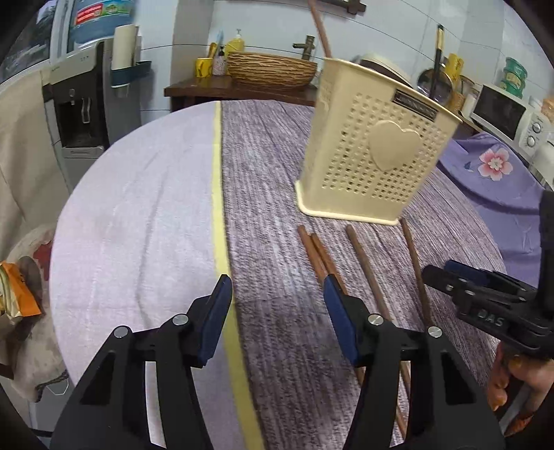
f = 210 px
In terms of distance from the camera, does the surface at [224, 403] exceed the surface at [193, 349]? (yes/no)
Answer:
yes
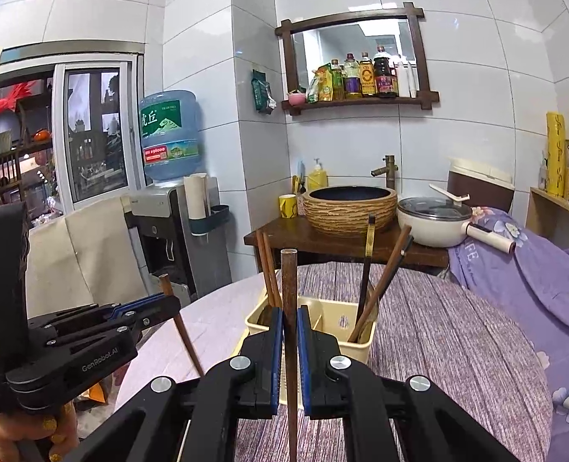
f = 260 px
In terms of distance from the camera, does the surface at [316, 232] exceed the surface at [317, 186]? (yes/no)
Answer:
no
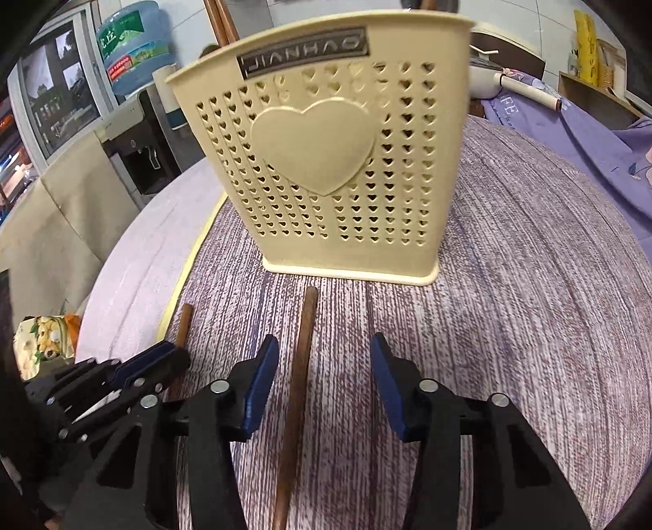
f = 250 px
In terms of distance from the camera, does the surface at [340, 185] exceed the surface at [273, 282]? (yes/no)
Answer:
no
